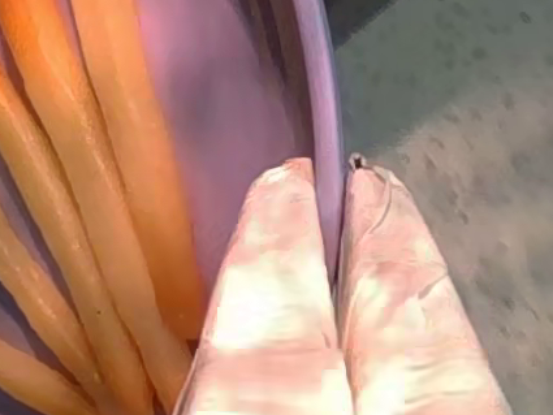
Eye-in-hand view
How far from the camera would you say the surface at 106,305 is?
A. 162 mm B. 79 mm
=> A.
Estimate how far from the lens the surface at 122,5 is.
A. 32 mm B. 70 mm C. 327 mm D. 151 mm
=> D.
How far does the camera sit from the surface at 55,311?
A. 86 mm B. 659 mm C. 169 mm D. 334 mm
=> C.
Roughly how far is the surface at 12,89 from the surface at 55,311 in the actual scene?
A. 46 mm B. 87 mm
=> A.
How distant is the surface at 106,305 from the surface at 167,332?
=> 14 mm
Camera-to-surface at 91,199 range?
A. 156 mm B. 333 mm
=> A.
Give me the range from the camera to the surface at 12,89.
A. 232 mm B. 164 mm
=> B.
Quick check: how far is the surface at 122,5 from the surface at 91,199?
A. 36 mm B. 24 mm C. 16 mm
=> A.
